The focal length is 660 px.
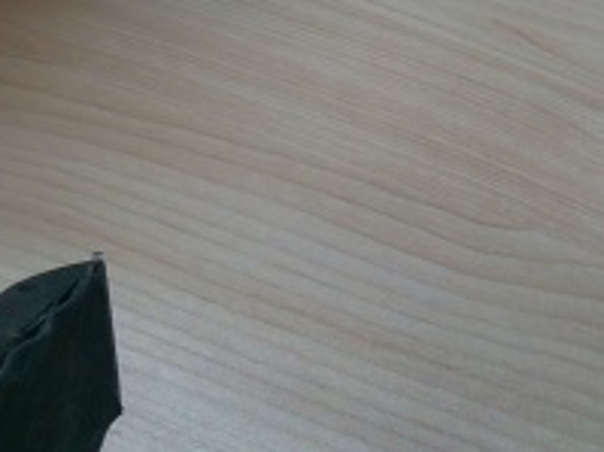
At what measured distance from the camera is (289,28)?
24.0 centimetres

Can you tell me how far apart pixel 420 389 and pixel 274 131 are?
93mm

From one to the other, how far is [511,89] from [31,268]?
0.522ft

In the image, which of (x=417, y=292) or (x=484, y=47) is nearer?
(x=417, y=292)

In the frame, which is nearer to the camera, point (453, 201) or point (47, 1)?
point (453, 201)

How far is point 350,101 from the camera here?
216 millimetres

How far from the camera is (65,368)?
0.079 meters

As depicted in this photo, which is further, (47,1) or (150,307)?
(47,1)

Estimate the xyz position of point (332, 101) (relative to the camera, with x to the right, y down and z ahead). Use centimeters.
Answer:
(1.0, -4.0, 21.5)

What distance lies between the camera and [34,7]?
24.4cm

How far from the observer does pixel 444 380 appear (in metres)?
0.154

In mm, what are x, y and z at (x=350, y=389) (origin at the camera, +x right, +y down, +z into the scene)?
(12, 38, 153)

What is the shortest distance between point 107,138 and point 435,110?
0.103 meters

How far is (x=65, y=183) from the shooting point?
192 mm

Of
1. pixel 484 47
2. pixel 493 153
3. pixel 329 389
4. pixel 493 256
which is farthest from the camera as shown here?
pixel 484 47

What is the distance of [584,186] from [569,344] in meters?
0.057

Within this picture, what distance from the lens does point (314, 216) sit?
0.185 m

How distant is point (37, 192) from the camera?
7.47 inches

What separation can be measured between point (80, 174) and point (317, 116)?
0.073 metres

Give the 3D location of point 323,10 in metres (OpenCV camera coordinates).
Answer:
(0.008, -0.080, 0.247)

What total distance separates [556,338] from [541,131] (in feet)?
0.251

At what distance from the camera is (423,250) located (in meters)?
0.178

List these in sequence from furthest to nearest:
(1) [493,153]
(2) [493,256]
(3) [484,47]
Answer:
(3) [484,47] > (1) [493,153] > (2) [493,256]
